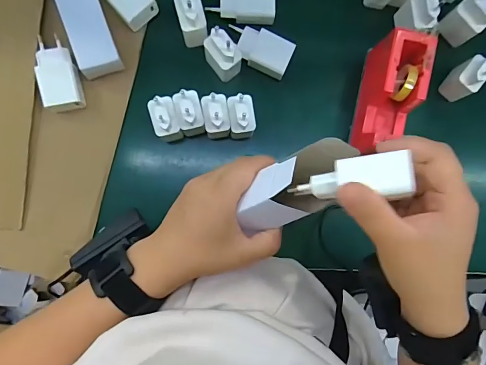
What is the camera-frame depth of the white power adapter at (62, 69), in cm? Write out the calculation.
Edges: (40, 37), (58, 112)
Real size across the line of sight: about 8.5 cm
Size in the image = sqrt((58 - 40)^2 + (112 - 37)^2) = 77 px
Focal length: about 370 px
Depth = focal length * real size / size in the image = 370 * 8.5 / 77 = 40.8 cm
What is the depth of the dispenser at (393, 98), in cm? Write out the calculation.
Edges: (396, 27), (369, 153)
Real size across the line of sight: about 14.7 cm
Size in the image = sqrt((396 - 369)^2 + (153 - 27)^2) = 129 px
Depth = focal length * real size / size in the image = 370 * 14.7 / 129 = 42.2 cm
